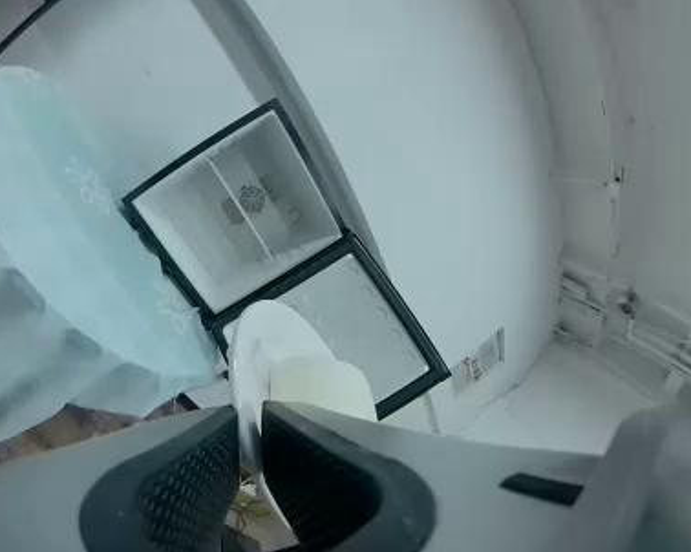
**What's the z-distance of the spot at (22, 393) from the camera? In inches, please. Roughly is fine. Number only.**
9

**Find the open fridge. Give the pixel, then the depth in inches.**
(242, 209), 31 inches

